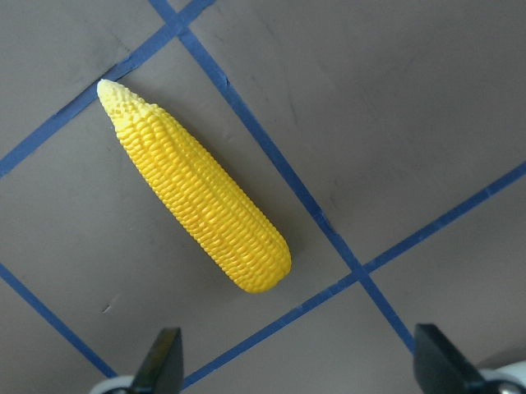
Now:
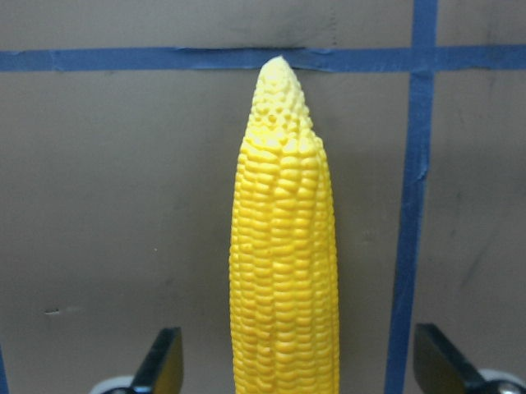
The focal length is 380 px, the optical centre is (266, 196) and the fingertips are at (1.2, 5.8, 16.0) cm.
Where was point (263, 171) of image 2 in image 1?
[132, 139]
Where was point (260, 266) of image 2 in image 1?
[167, 186]
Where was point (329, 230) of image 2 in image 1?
[191, 145]
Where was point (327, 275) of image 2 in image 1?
[206, 167]
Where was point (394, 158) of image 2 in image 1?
[205, 84]
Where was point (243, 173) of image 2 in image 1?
[126, 148]
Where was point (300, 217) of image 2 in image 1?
[167, 148]
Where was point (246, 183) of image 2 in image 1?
[131, 151]
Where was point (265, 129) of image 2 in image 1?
[119, 119]
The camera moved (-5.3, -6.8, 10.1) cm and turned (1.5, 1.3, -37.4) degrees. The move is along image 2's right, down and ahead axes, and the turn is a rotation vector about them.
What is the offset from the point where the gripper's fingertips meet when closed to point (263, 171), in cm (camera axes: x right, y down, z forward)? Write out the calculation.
Match in image 1: (132, 139)
Lens distortion: small
With the camera's turn undone = (132, 139) rotated by (-1.5, -1.3, 37.4) degrees = (183, 76)
Disparity in y = 76 - 171 = -95 px
Pixels from centre = 76 - 196 = -120 px
Depth = (focal length × move down - pixels from centre × move ahead) / disparity = (380 × (-6.8) - (-120) × 10.1) / (-95) = (-2584 - (-1212)) / (-95) = -1372 / (-95) = 14.4 cm
Right of the camera = (x - centre x) × depth / focal length = (263 - 266) × 14.4 / 380 = -0.1 cm
Down from the camera = (y - centre y) × depth / focal length = (171 - 196) × 14.4 / 380 = -0.9 cm
Offset = (right, down, depth) - fingertips = (-0.1, -0.9, 14.4) - (1.2, 5.8, 16.0) = (-1.3, -6.7, -1.6) cm
If I closed now, would that point be between the fingertips? no
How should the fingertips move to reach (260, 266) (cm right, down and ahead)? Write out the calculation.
Match in image 1: (167, 186)
Lens distortion: small
With the camera's turn undone = (167, 186) rotated by (-1.5, -1.3, 37.4) degrees = (182, 134)
Disparity in y = 134 - 266 = -132 px
Pixels from centre = 134 - 196 = -62 px
Depth = (focal length × move down - pixels from centre × move ahead) / disparity = (380 × (-6.8) - (-62) × 10.1) / (-132) = (-2584 - (-626.2)) / (-132) = -1957.8 / (-132) = 14.8 cm
Right of the camera = (x - centre x) × depth / focal length = (260 - 266) × 14.8 / 380 = -0.2 cm
Down from the camera = (y - centre y) × depth / focal length = (266 - 196) × 14.8 / 380 = 2.7 cm
Offset = (right, down, depth) - fingertips = (-0.2, 2.7, 14.8) - (1.2, 5.8, 16.0) = (-1.4, -3.1, -1.2) cm
If I closed now, would that point be between the fingertips? no
